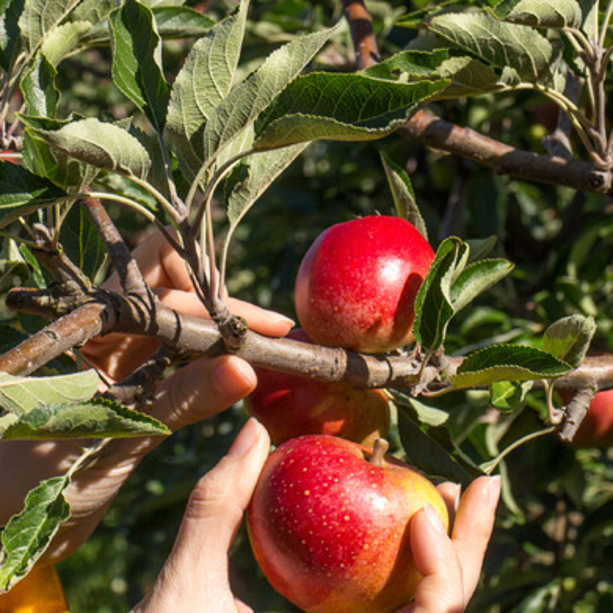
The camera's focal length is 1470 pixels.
Query: Need depth of the red apple at [337, 527] from the camera.
[A] 54.9 centimeters
[B] 122.1 centimeters
[C] 81.9 centimeters
[D] 182.2 centimeters
Result: A
Query: What's the camera's distance to the spot at [292, 525]?
[A] 55.9 centimeters
[B] 113.1 centimeters
[C] 228.7 centimeters
[D] 27.6 centimeters
Result: A
Query: please estimate depth for the spot at [366, 284]
[A] 34.8 centimeters
[B] 55.5 centimeters
Result: B
Query: How far back from the lens is the spot at [369, 485]?
[A] 359.2 centimeters
[B] 103.7 centimeters
[C] 55.7 centimeters
[D] 193.0 centimeters
Result: C
Query: How far into the scene is the spot at [377, 264], counting from the camera?
[A] 274.2 centimeters
[B] 55.9 centimeters
[C] 161.4 centimeters
[D] 95.0 centimeters
Result: B
